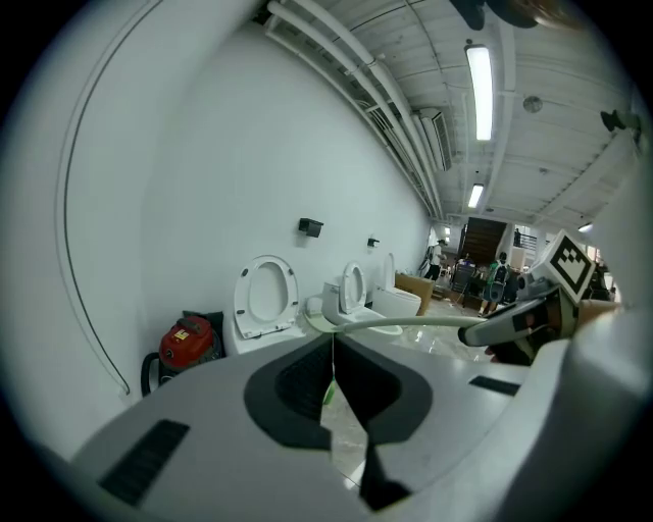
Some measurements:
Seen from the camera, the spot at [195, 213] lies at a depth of 2.3 ft.
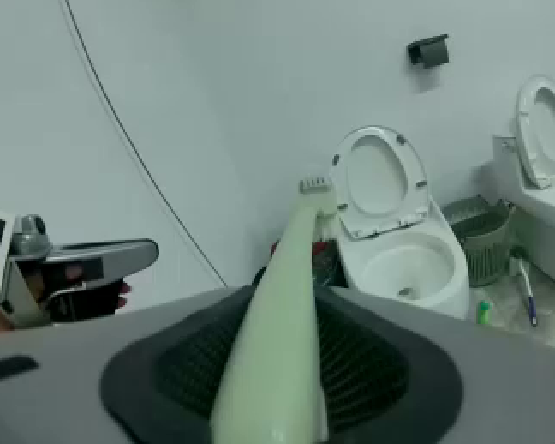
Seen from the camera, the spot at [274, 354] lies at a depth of 0.3 ft.
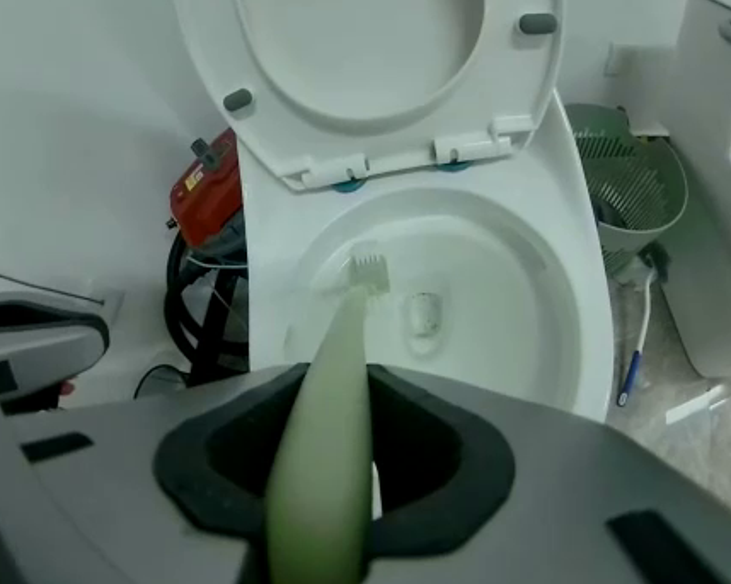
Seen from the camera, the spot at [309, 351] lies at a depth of 1.1 ft.
